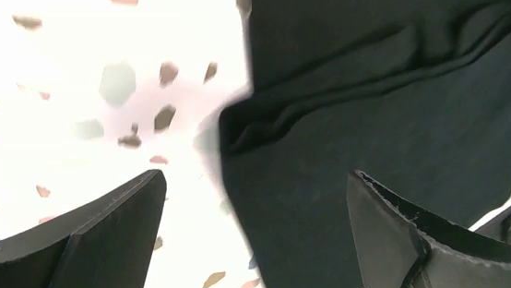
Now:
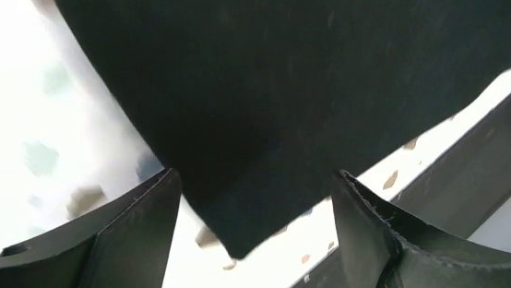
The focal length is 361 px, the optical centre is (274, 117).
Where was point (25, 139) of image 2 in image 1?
[197, 241]
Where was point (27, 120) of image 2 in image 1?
[202, 230]
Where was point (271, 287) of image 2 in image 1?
out of view
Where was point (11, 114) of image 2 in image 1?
[196, 227]
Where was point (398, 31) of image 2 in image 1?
[433, 182]
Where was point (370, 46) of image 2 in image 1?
[413, 192]
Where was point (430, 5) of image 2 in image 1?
[458, 166]
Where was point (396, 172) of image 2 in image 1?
hidden
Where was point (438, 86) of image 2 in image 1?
[450, 216]
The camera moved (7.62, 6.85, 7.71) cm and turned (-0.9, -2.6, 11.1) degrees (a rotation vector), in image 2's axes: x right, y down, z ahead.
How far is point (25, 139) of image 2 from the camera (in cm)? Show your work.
In image 1: (197, 241)
Lens distortion: small
Corrected for the turn = (197, 241) rotated by (0.9, 2.6, -11.1) degrees = (239, 245)
Shift in x = 239 − 25 = 214 px
Pixels from centre = 239 − 274 = -35 px
Depth = (focal length × move right − pixels from centre × move ahead) ÷ shift = (361 × 7.62 − (-35) × 7.71) ÷ 214 = (2750.82 − (-269.85)) ÷ 214 = 3020.67 ÷ 214 = 14.1 cm
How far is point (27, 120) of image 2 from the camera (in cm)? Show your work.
In image 1: (202, 230)
Lens distortion: small
Corrected for the turn = (202, 230) rotated by (0.9, 2.6, -11.1) degrees = (241, 233)
Shift in x = 241 − 27 = 214 px
Pixels from centre = 241 − 274 = -33 px
Depth = (focal length × move right − pixels from centre × move ahead) ÷ shift = (361 × 7.62 − (-33) × 7.71) ÷ 214 = (2750.82 − (-254.43)) ÷ 214 = 3005.25 ÷ 214 = 14.0 cm
